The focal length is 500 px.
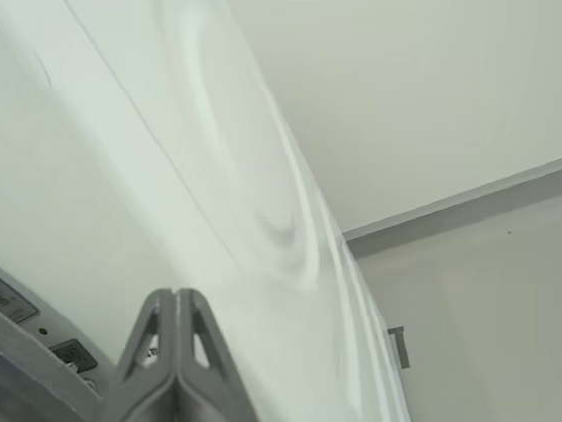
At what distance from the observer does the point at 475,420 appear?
24.15 inches

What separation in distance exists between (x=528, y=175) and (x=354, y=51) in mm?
322

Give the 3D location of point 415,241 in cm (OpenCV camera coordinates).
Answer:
(22.5, 5.7, 94.9)

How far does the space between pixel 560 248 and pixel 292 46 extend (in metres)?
0.469

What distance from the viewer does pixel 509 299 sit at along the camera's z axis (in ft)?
2.480

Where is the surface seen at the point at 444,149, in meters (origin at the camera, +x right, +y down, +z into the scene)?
(0.225, -0.082, 0.812)

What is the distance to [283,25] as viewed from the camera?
0.717 meters

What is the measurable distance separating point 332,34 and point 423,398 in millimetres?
484

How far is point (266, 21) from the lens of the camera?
2.343 feet

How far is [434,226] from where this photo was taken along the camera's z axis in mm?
964

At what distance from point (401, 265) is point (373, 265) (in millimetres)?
47

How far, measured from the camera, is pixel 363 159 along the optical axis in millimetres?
815

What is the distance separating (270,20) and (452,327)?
1.587 feet

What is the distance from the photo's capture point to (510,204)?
932 mm

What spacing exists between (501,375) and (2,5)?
67.5 centimetres

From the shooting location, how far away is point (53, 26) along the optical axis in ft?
0.512

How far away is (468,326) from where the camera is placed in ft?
2.429

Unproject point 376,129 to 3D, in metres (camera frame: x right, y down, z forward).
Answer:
(0.129, -0.112, 0.793)
